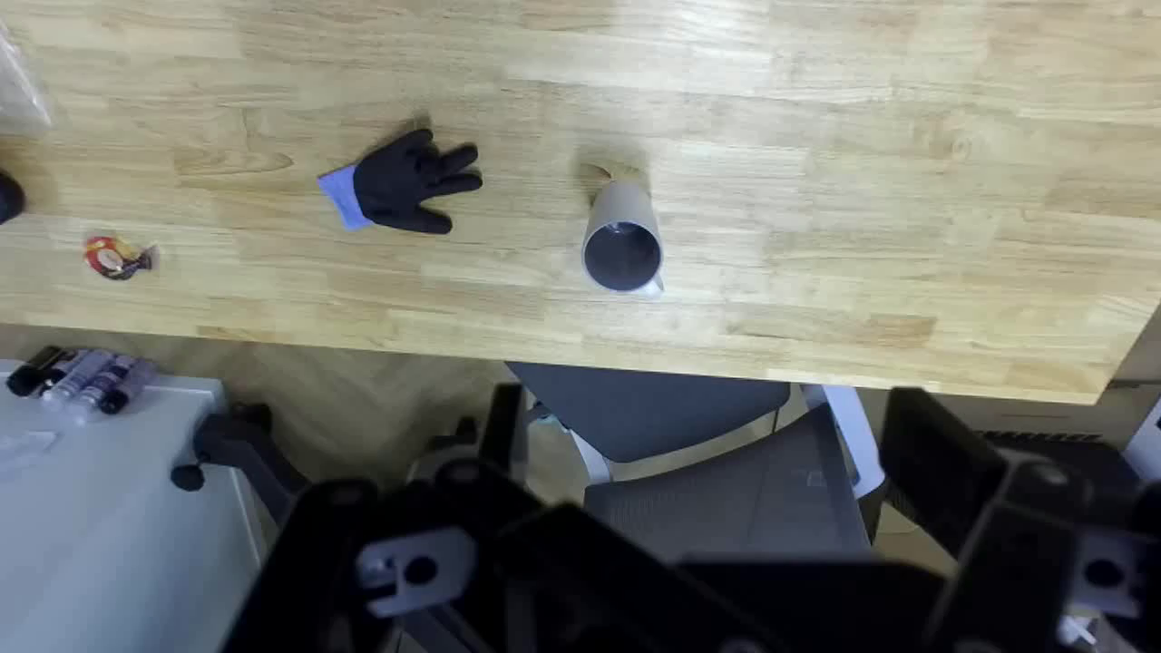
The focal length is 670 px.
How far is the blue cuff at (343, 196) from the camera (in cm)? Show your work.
Real span ≈ 7.1 cm
Edges: (335, 171), (355, 229)
Apparent span = sqrt((355 - 335)^2 + (229 - 171)^2) = 61 px
Depth = focal length * real span / apparent span = 670 * 7.1 / 61 = 78.0 cm
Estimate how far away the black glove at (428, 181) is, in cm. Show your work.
Real span ≈ 13.3 cm
Edges: (355, 167), (470, 190)
Apparent span = sqrt((470 - 355)^2 + (190 - 167)^2) = 117 px
Depth = focal length * real span / apparent span = 670 * 13.3 / 117 = 76.2 cm
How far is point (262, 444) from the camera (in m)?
1.77
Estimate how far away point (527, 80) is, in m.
0.71
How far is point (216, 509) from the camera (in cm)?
186.5
